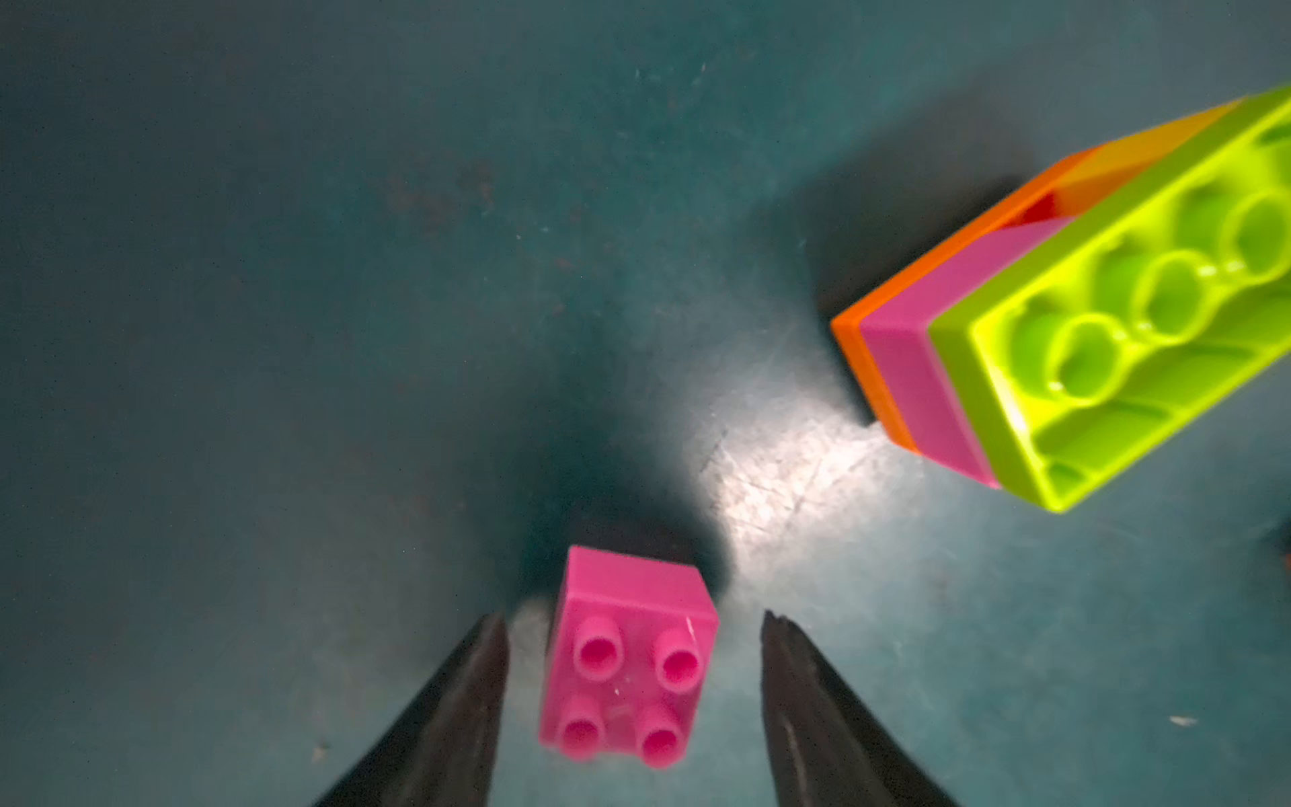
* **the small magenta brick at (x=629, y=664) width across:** 0.03 m
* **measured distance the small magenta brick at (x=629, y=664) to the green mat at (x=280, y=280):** 0.10 m
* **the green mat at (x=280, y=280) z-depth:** 0.09 m
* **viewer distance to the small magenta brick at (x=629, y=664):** 0.09 m
